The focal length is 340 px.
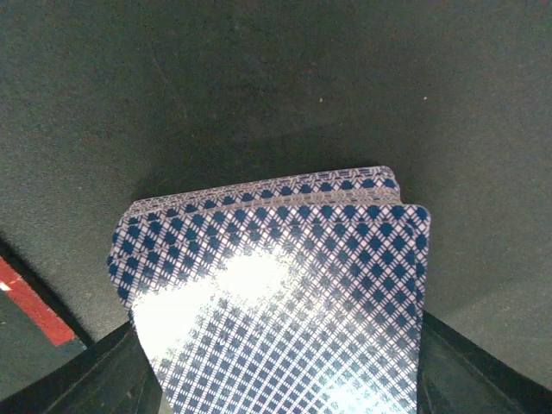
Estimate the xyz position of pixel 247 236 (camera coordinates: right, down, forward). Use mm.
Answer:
(-5, 6, 66)

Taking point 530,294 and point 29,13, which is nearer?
point 29,13

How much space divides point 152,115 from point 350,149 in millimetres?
42

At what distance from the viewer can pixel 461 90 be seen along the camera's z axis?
6.7cm

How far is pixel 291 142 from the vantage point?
7.1cm

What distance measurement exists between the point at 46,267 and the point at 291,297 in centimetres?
6.3

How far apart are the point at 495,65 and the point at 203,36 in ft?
0.185

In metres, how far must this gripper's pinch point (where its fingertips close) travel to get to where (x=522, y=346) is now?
0.072

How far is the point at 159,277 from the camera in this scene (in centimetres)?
7.0

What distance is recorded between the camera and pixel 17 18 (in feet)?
0.200

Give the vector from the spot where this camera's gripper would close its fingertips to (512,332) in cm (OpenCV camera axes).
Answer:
(6.7, 0.3, 0.1)

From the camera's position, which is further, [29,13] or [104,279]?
[104,279]

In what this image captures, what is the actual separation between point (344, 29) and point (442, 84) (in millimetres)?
23

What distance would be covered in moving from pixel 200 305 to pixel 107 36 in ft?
0.184

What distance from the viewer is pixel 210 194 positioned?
2.82 inches

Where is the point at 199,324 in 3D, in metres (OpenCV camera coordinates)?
(-0.016, 0.026, 0.074)

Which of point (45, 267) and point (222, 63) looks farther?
point (45, 267)

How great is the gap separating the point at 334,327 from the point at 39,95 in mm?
78

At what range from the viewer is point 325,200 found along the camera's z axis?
2.57 inches

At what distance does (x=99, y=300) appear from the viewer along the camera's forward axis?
9.0 cm

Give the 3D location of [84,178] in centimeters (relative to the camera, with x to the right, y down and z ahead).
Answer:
(-4.2, -0.7, 7.4)

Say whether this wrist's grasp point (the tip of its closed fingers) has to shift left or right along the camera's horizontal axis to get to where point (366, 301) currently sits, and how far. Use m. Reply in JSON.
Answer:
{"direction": "right", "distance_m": 0.017}

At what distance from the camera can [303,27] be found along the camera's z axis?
6.2cm

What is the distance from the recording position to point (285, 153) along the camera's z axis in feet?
0.237
